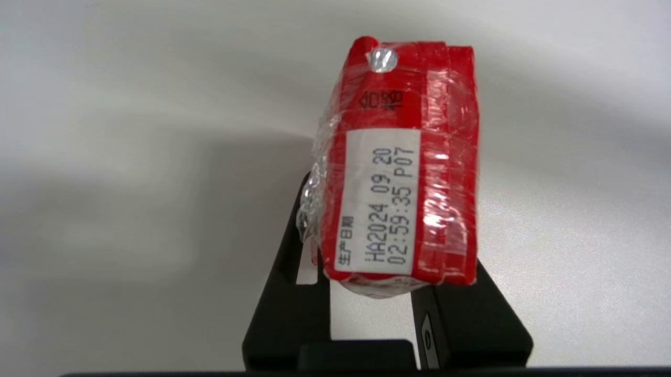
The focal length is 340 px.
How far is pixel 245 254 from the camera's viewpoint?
0.467 ft

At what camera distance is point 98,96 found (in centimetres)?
14.7

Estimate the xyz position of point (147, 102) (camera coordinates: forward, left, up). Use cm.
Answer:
(15.0, 8.6, 4.0)

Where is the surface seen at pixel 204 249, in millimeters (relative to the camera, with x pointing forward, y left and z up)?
(141, 57, -24)

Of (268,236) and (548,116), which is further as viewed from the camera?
(548,116)

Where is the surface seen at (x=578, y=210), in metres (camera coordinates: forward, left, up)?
(0.166, -0.118, -0.009)

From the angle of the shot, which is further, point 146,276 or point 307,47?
point 307,47

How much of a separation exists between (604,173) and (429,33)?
0.115 m

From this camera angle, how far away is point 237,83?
0.157 meters

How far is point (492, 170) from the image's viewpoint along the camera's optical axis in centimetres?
16.5

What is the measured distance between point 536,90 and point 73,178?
0.222 m

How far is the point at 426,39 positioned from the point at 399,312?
135mm

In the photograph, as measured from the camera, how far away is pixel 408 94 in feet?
0.231

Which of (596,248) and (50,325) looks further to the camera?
(596,248)

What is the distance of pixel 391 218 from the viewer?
2.59 inches

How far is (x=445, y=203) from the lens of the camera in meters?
0.067

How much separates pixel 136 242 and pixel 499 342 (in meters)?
0.136

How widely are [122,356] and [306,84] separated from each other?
137mm

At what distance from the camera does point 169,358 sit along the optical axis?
5.16 inches

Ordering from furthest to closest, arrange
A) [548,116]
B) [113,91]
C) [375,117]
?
[548,116]
[113,91]
[375,117]

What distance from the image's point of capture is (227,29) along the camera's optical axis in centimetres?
16.1

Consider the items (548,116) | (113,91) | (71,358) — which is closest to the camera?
(71,358)
